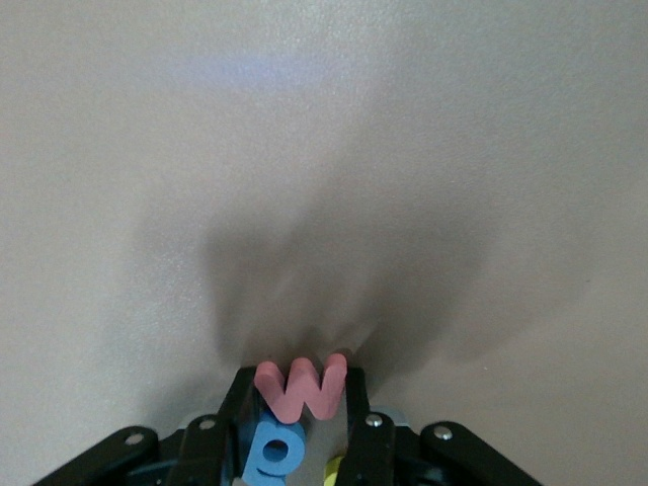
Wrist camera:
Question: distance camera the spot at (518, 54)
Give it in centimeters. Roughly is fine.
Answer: roughly 12 centimeters

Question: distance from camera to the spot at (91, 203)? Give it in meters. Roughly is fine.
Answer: roughly 0.14 meters

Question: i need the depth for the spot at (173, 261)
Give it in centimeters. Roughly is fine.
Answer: roughly 14 centimeters

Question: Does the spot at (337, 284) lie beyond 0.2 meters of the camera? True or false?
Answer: false

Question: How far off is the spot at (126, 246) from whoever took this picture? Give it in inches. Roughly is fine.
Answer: roughly 6 inches

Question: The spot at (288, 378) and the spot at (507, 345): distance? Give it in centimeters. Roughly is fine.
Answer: roughly 9 centimeters

